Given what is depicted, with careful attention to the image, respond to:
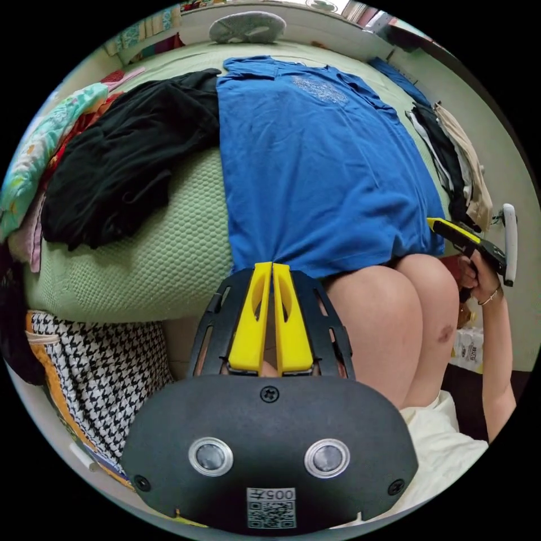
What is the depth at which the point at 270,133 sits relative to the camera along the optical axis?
7.17 inches

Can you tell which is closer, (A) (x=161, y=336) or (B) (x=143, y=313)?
(B) (x=143, y=313)

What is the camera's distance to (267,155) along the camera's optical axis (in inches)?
7.30

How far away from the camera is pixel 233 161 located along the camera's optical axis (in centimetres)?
17.4

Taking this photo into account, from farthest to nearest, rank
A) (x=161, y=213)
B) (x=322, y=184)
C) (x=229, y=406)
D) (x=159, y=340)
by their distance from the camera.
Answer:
(x=159, y=340) → (x=322, y=184) → (x=161, y=213) → (x=229, y=406)

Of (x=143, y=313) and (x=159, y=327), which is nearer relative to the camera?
(x=143, y=313)

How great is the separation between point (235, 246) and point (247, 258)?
0.021 m

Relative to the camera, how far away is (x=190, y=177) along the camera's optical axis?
178 millimetres

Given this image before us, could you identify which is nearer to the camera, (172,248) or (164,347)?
(172,248)

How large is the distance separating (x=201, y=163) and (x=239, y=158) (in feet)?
0.187

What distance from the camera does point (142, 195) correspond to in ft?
0.446

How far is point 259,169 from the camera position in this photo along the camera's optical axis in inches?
7.30

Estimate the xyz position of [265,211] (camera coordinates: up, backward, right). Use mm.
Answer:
(77, -187, -10)

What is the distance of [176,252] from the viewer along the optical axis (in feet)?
0.590

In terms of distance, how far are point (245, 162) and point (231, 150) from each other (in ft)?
0.090

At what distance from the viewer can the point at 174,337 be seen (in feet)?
2.014

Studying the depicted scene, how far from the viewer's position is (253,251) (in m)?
0.187

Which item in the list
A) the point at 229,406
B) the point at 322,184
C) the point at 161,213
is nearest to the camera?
the point at 229,406

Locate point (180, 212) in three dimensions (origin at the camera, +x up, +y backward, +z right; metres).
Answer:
(0.080, -0.177, -0.122)

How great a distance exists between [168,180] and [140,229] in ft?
0.251

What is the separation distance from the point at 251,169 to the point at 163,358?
76.1cm

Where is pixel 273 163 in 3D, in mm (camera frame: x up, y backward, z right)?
(150, -187, -1)

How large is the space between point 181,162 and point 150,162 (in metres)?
0.047
